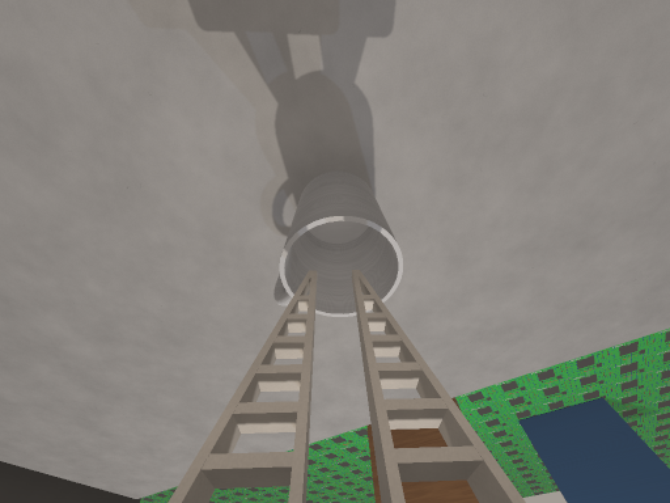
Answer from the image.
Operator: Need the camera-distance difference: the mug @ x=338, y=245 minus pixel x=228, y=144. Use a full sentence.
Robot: The mug @ x=338, y=245 is farther from the camera than pixel x=228, y=144 by 1.7 inches.
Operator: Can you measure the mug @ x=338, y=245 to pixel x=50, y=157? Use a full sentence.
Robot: The mug @ x=338, y=245 and pixel x=50, y=157 sit about 10.4 inches from each other.
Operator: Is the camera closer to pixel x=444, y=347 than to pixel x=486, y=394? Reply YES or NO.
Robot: YES
